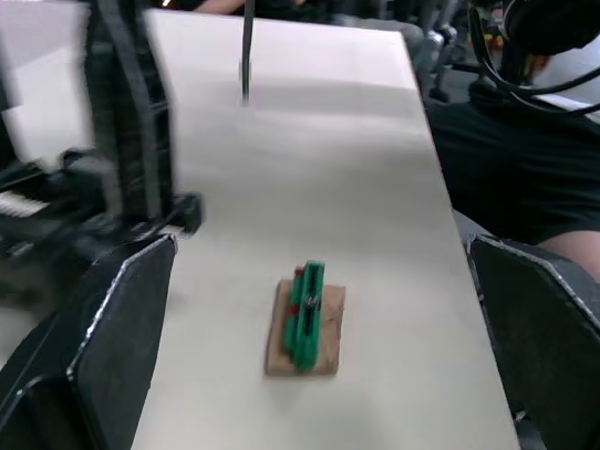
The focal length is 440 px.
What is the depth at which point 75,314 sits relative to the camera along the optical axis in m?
0.07

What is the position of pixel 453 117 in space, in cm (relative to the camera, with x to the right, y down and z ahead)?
(31.8, -22.4, 89.5)

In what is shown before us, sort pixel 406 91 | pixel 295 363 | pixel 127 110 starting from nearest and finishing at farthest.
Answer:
pixel 127 110 < pixel 295 363 < pixel 406 91

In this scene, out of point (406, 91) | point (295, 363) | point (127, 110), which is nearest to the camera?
point (127, 110)

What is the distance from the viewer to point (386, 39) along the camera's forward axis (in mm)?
554

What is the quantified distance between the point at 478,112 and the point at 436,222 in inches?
29.18

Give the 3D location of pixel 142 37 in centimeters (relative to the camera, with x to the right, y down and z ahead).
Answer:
(-4.3, -5.1, 11.3)

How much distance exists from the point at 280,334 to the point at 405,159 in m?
0.18

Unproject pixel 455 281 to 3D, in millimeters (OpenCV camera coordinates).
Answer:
(75, 27, 211)

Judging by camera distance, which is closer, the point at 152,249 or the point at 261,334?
the point at 152,249

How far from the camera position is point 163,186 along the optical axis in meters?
0.13

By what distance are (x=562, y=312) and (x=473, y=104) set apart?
929mm

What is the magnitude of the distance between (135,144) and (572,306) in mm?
110

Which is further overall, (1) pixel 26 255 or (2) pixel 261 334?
(2) pixel 261 334

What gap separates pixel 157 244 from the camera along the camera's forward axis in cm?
9.1

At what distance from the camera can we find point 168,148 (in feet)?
0.43

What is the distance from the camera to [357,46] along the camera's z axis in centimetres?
51.7

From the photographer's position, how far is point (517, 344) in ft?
0.27

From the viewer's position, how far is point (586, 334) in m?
0.07

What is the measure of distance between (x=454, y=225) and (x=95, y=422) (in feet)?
0.73

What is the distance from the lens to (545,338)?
0.07 meters

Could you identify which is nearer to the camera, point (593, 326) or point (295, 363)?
point (593, 326)

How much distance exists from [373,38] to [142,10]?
0.50 metres
